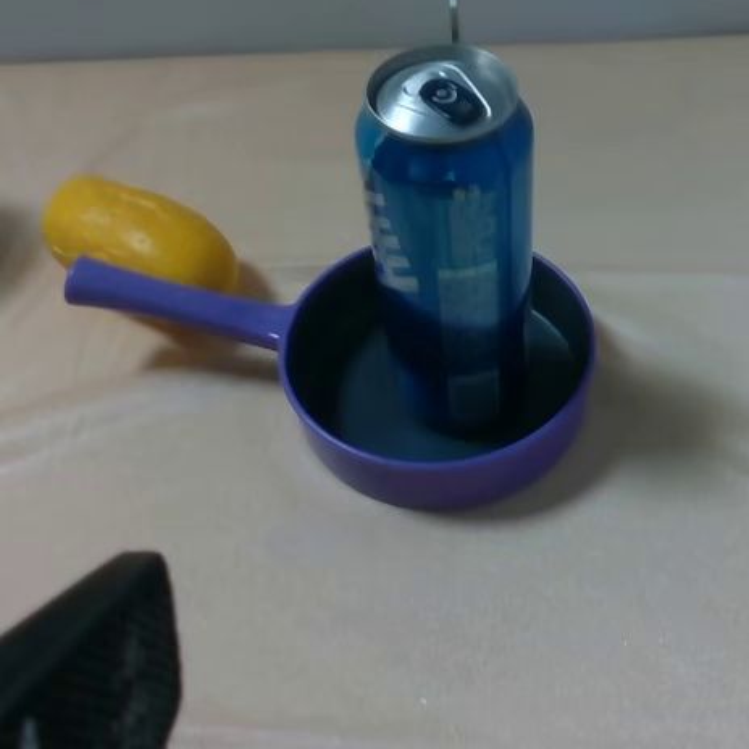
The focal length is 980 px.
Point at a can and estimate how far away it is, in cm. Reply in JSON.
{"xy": [443, 128], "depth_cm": 34.1}
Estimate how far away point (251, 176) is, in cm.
58.9
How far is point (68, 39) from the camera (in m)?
0.676
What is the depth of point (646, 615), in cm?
40.4
